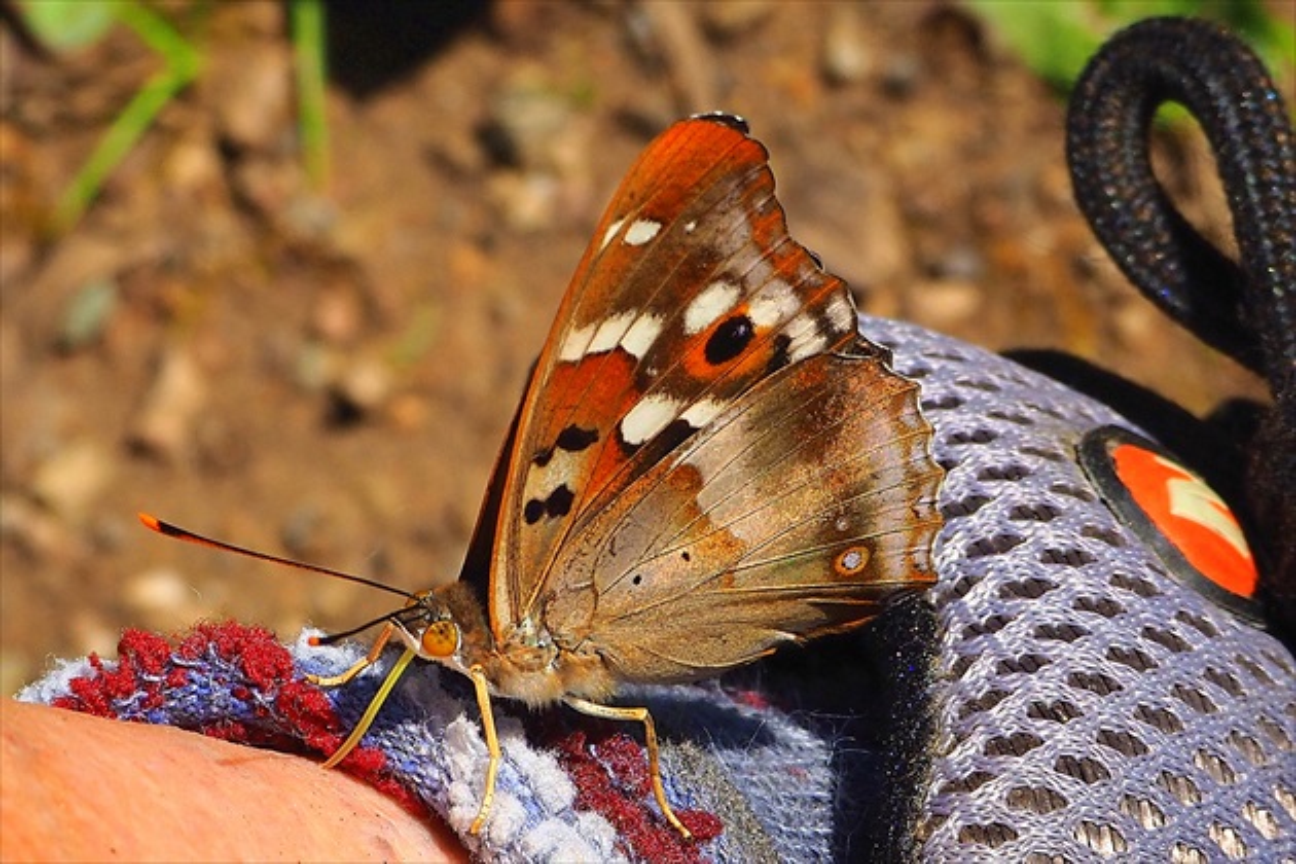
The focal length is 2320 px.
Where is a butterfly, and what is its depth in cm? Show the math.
Location: (679, 461)
Endpoints: (476, 832), (809, 252)
Span in pixels = √((809 - 476)² + (832 - 252)²) = 669 px
True span ≈ 4.0 cm
Depth = focal length × true span / span in pixels = 2320 × 4.0 / 669 = 13.9 cm
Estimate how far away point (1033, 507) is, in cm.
13.7
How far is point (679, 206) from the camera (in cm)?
13.6
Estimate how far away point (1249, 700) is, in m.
0.13
